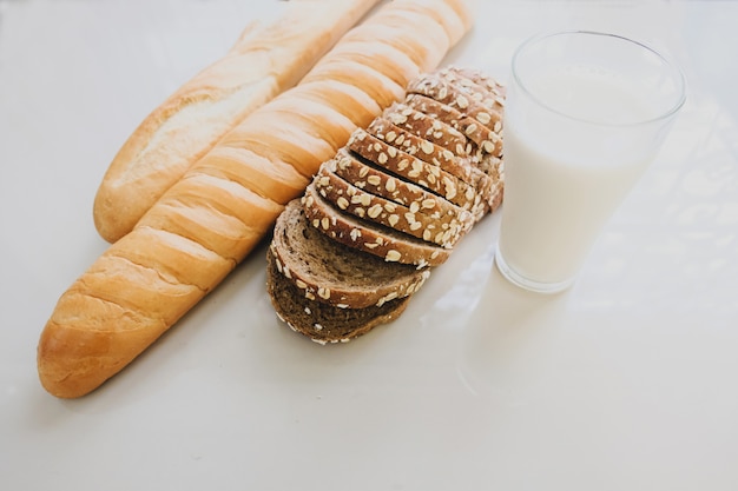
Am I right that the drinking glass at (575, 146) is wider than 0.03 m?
yes
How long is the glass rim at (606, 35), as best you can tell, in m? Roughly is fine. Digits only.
0.08
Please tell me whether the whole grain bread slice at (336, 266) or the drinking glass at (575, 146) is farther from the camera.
whole grain bread slice
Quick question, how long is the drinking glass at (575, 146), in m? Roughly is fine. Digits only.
0.13
